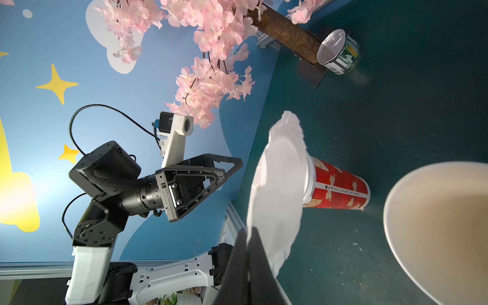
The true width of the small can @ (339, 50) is 9.4 cm.
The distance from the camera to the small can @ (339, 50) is 37.2 cm.
